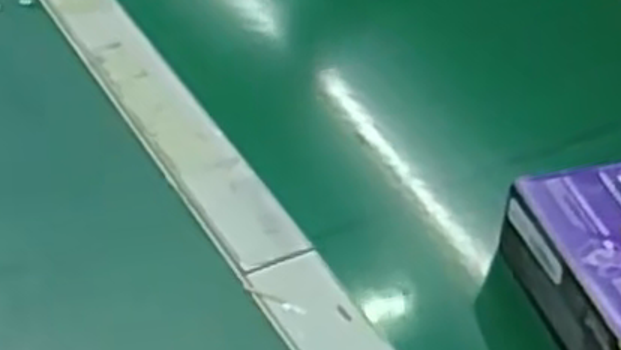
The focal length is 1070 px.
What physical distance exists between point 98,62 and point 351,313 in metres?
0.222

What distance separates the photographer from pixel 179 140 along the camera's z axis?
0.573 metres

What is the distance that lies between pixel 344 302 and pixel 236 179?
98mm

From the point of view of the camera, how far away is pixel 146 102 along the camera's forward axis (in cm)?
59.3

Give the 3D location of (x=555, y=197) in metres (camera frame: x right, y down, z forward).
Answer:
(0.112, 0.011, 0.510)

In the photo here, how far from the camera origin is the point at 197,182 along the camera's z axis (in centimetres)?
55.0

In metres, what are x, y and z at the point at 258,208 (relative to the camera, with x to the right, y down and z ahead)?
(-0.026, 0.017, 0.542)

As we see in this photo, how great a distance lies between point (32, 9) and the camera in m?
0.651

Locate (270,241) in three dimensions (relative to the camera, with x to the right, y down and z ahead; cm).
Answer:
(-1.9, 3.2, 52.4)

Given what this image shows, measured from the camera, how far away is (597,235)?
0.492 meters

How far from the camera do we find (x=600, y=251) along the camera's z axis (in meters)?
0.482

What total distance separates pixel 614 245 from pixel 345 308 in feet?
0.395

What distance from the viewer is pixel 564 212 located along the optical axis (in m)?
0.502

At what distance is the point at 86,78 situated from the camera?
1.968 ft

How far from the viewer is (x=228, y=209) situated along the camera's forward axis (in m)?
0.540
